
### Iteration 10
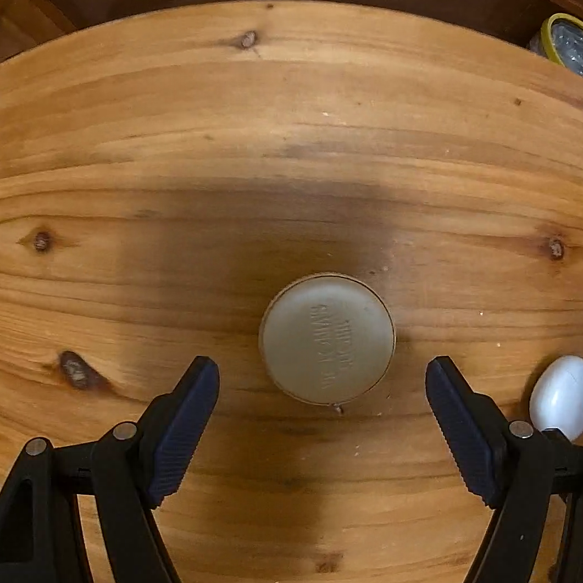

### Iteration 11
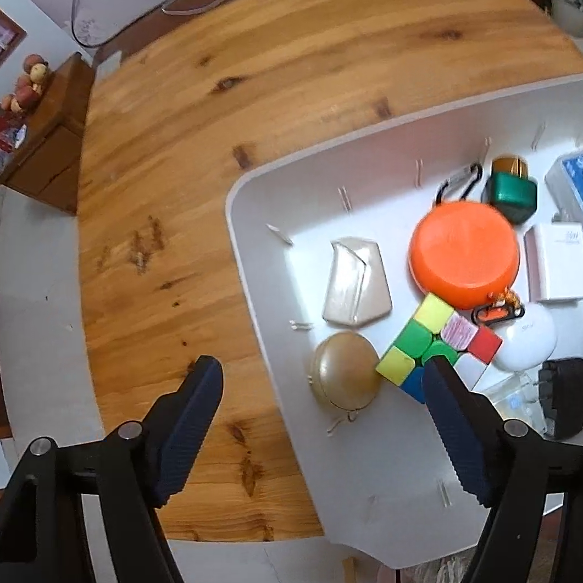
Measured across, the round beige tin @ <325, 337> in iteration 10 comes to 5.2 centimeters.
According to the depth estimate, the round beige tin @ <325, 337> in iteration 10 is 12.4 centimeters from the camera.
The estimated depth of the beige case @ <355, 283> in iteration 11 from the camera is 22.2 centimeters.
